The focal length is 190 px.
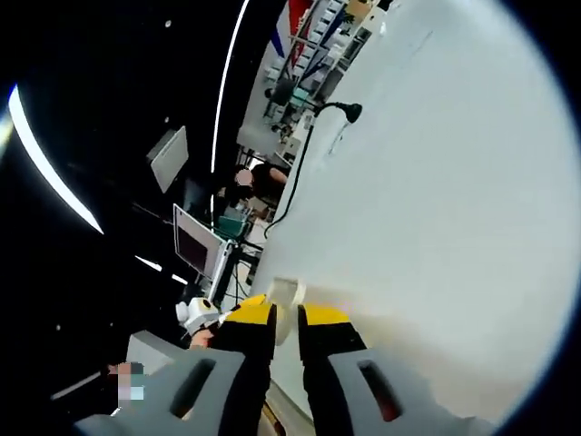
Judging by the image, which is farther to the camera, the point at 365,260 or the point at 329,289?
the point at 329,289

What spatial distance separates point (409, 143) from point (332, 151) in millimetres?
219

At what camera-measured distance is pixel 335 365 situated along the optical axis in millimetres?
49

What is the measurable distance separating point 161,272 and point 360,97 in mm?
5395

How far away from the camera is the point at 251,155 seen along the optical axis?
18.882ft

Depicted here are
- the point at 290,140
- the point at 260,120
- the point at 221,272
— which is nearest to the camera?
the point at 221,272

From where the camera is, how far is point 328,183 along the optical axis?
11.38 inches

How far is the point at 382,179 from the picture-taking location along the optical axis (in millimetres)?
150

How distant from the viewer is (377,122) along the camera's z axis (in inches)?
7.77

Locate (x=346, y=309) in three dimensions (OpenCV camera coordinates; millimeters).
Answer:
(43, 68, 125)

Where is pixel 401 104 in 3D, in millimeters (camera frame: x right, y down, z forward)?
(120, -119, 150)

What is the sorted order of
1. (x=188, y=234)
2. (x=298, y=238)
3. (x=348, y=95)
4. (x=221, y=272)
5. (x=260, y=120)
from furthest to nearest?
(x=260, y=120), (x=188, y=234), (x=221, y=272), (x=348, y=95), (x=298, y=238)

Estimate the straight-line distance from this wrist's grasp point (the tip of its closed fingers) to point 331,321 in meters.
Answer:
0.049

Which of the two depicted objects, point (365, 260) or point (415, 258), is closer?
point (415, 258)

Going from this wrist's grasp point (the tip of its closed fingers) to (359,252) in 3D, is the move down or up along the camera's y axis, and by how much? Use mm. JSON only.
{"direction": "up", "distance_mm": 27}

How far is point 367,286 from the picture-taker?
11.6 centimetres

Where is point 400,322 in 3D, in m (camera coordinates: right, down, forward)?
(0.059, 0.055, 0.076)

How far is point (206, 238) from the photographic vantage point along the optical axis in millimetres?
612

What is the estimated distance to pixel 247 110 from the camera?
197.04 inches

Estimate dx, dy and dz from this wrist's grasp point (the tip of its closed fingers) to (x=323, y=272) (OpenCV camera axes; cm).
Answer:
(2.4, 0.0, 5.8)

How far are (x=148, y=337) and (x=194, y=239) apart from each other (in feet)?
16.219

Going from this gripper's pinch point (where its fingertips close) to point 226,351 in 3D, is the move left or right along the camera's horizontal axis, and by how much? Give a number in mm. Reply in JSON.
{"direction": "left", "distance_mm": 35}

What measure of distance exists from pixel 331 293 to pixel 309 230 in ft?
0.463

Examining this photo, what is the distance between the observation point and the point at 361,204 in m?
0.169

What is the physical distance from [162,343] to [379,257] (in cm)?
543.7

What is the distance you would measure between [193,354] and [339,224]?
0.575 ft

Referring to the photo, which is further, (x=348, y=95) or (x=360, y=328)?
(x=348, y=95)
